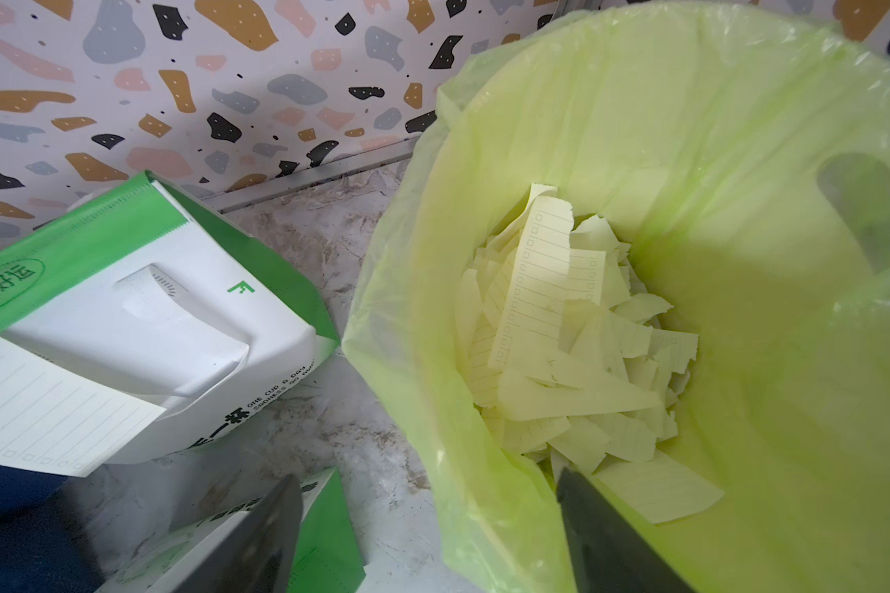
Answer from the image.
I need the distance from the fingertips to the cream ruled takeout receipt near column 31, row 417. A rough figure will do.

11in in a straight line.

